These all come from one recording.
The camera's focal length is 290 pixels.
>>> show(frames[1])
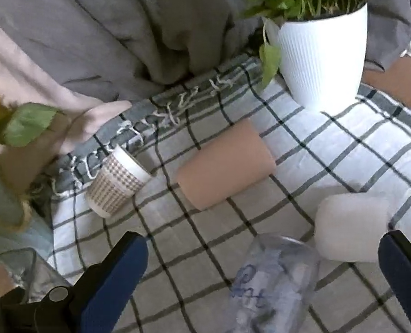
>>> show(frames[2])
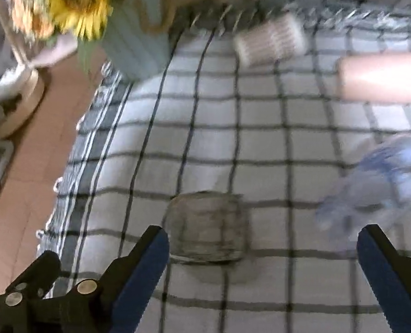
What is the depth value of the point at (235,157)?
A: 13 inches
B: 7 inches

A

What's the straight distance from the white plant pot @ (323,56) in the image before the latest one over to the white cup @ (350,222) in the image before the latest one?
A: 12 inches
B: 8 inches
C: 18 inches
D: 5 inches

B

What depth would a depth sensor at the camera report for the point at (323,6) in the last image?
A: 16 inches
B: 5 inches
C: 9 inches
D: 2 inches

A

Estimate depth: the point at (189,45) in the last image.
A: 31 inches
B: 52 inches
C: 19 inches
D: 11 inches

C

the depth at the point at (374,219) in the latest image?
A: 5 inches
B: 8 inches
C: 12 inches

B

